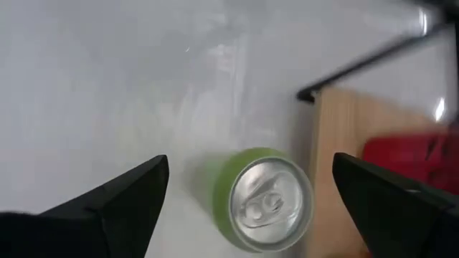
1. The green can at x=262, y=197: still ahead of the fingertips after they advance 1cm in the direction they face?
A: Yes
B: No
A
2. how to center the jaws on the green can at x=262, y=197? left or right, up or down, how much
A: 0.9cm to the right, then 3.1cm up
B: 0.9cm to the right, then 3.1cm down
B
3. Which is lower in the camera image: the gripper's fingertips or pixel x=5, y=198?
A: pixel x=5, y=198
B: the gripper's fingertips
A
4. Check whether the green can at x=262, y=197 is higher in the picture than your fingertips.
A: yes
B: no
B
